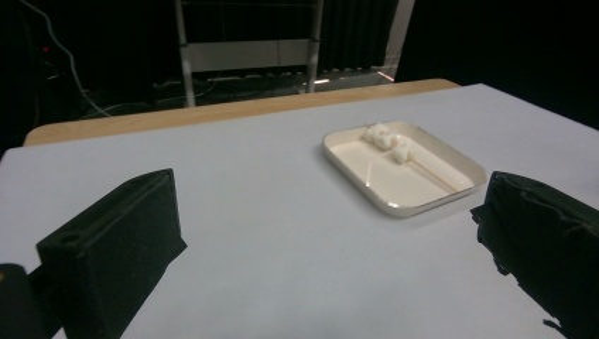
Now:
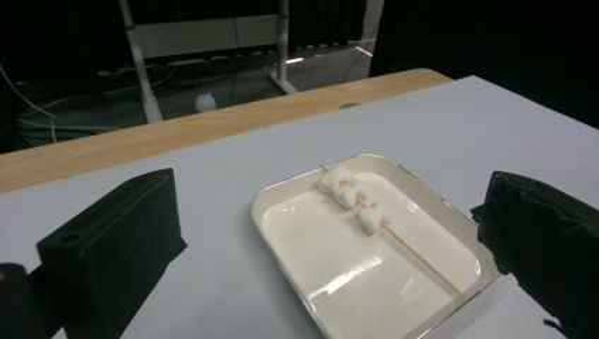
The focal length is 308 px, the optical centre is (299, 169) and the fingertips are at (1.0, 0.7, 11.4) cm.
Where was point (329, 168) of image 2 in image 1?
[372, 125]
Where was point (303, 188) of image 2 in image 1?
[353, 137]
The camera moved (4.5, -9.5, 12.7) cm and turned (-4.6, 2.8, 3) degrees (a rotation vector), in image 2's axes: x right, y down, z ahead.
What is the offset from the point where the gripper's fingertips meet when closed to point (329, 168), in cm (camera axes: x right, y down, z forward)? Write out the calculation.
Match in image 1: (372, 125)
Lens distortion: small
Corrected for the turn = (372, 125) rotated by (4.6, -2.8, -3) degrees = (354, 97)
Shift in y = 97 - 168 = -71 px
Pixels from centre = 97 - 169 = -72 px
Depth = (focal length × move down - pixels from centre × move ahead) / shift = (308 × (-9.5) - (-72) × 12.7) / (-71) = (-2926 - (-914.4)) / (-71) = -2011.6 / (-71) = 28.3 cm
Right of the camera = (x - centre x) × depth / focal length = (329 - 299) × 28.3 / 308 = 2.8 cm
Down from the camera = (y - centre y) × depth / focal length = (168 - 169) × 28.3 / 308 = -0.1 cm
Offset = (right, down, depth) - fingertips = (2.8, -0.1, 28.3) - (1.0, 0.7, 11.4) = (1.8, -0.8, 16.9) cm
Would closing now pinch that exact spot? no
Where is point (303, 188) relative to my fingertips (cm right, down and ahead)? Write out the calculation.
Match in image 1: (353, 137)
Lens distortion: small
Corrected for the turn = (353, 137) rotated by (4.6, -2.8, -3) degrees = (336, 110)
Shift in y = 110 - 188 = -78 px
Pixels from centre = 110 - 169 = -59 px
Depth = (focal length × move down - pixels from centre × move ahead) / shift = (308 × (-9.5) - (-59) × 12.7) / (-78) = (-2926 - (-749.3)) / (-78) = -2176.7 / (-78) = 27.9 cm
Right of the camera = (x - centre x) × depth / focal length = (303 - 299) × 27.9 / 308 = 0.4 cm
Down from the camera = (y - centre y) × depth / focal length = (188 - 169) × 27.9 / 308 = 1.7 cm
Offset = (right, down, depth) - fingertips = (0.4, 1.7, 27.9) - (1.0, 0.7, 11.4) = (-0.6, 1.0, 16.5) cm
Would closing now pinch that exact spot? no
